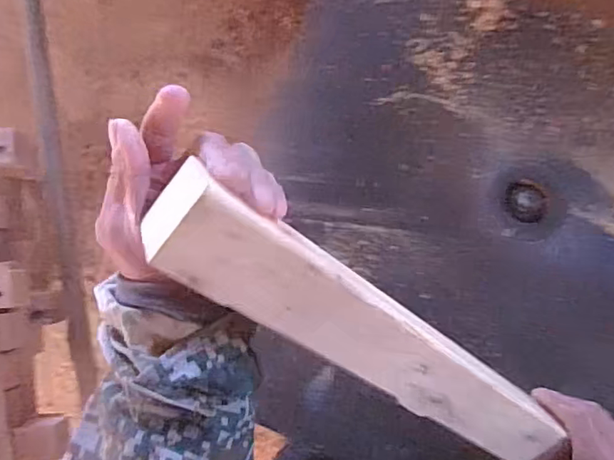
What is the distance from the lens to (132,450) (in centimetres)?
31.7

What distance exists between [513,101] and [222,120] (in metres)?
0.951

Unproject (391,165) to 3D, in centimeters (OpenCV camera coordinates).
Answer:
(9.5, -7.2, 65.6)

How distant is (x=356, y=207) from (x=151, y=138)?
347 mm

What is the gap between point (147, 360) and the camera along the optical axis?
12.41 inches

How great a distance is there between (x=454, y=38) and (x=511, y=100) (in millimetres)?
98

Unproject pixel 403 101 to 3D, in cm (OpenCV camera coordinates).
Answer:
(10.9, -14.5, 66.8)

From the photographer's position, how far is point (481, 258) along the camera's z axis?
0.637m

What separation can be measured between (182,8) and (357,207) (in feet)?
3.658

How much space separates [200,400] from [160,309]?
0.059m

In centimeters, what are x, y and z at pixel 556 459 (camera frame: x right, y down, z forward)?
(20.7, 19.3, 47.2)

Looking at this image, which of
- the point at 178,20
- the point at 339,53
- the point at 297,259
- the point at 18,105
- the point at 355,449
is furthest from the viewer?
the point at 178,20

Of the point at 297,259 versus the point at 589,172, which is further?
the point at 589,172

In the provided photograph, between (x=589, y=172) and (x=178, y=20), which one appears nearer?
(x=589, y=172)

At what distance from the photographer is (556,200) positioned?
65.0 centimetres

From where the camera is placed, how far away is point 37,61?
0.913 meters

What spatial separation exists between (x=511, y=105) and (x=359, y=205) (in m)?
0.206

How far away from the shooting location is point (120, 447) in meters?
0.327

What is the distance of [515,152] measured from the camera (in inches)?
25.70

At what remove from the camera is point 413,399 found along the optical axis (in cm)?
38.3

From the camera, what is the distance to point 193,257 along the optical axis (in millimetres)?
286

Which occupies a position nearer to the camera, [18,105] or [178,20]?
[18,105]

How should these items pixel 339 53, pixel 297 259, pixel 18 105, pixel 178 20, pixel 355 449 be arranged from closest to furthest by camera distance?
1. pixel 297 259
2. pixel 355 449
3. pixel 339 53
4. pixel 18 105
5. pixel 178 20
